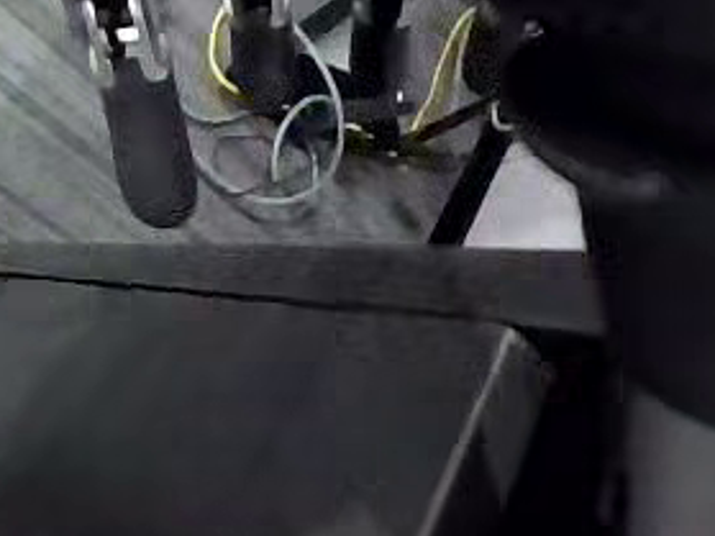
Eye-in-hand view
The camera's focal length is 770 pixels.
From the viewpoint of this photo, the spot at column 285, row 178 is 31.3 inches away.
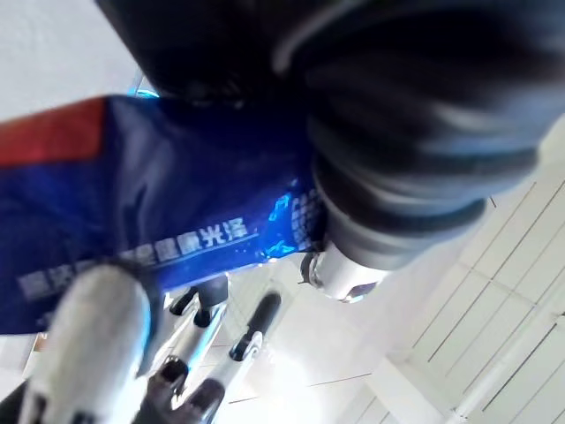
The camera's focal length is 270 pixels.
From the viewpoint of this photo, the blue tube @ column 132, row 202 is 2.6 inches away.
